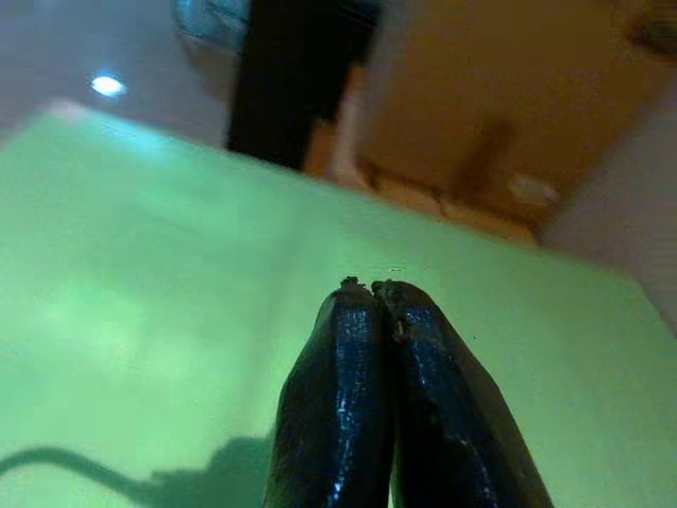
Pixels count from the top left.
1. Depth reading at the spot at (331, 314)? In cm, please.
7.5 centimetres
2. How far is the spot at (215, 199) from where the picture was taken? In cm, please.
31.1 centimetres
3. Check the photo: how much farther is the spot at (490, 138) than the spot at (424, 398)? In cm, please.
48.7 centimetres
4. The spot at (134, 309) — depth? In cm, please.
23.1 centimetres
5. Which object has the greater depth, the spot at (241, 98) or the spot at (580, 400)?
the spot at (241, 98)
